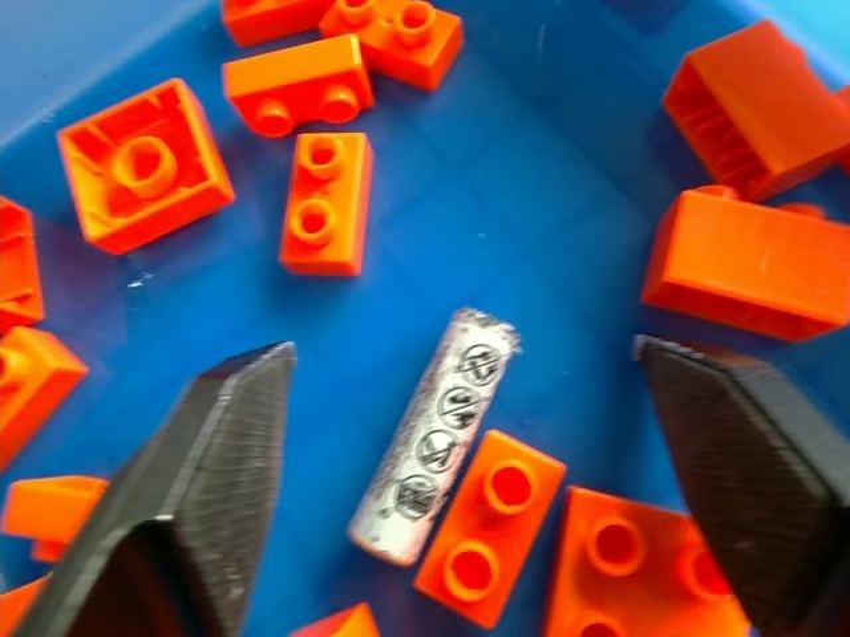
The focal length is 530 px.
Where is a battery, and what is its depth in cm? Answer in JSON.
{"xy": [403, 500], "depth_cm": 9.7}
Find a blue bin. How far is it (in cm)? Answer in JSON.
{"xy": [526, 179], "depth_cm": 12.5}
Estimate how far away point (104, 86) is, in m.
0.147
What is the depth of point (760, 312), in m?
0.098
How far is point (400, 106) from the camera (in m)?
0.136
